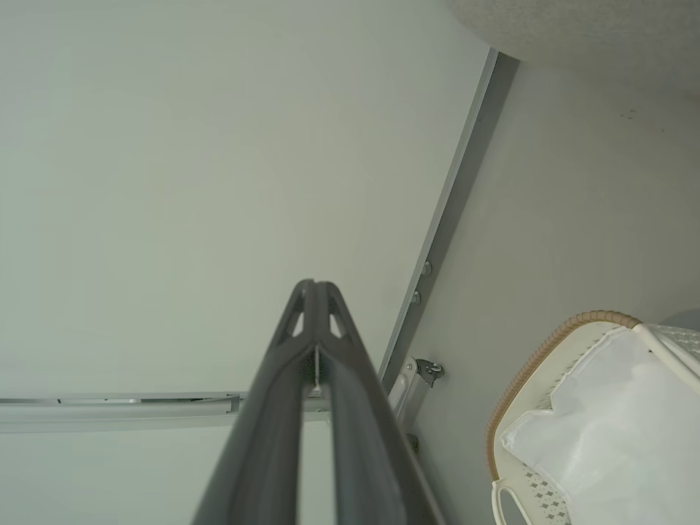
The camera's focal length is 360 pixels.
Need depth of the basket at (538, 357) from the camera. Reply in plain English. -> Measured from the camera, the basket at (538, 357) is 43.3cm away.
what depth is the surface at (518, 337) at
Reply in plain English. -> Looking through the camera, the surface at (518, 337) is about 66.1cm away.
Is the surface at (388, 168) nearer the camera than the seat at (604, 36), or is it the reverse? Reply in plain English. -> Looking at the surface at (388, 168) and the seat at (604, 36), what sits nearer the lens is the seat at (604, 36).
